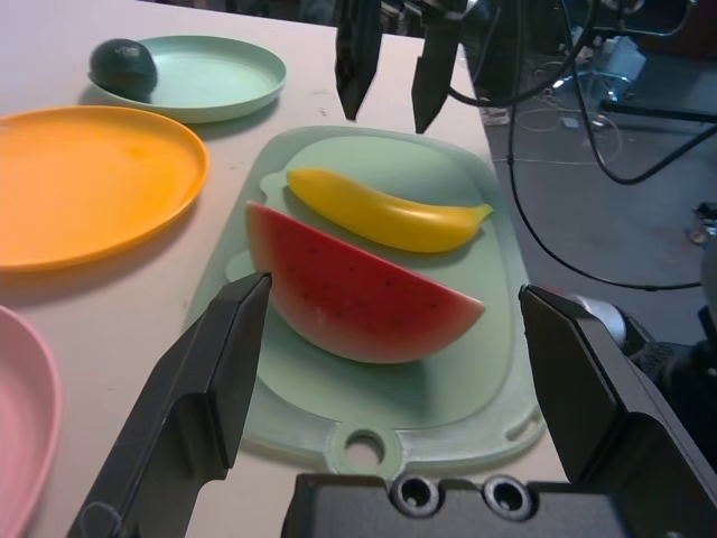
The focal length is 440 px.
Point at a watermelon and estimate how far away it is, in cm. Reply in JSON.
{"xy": [359, 297], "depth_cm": 22.1}
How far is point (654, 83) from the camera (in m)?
2.727
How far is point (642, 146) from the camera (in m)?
2.237
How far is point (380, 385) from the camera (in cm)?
23.8
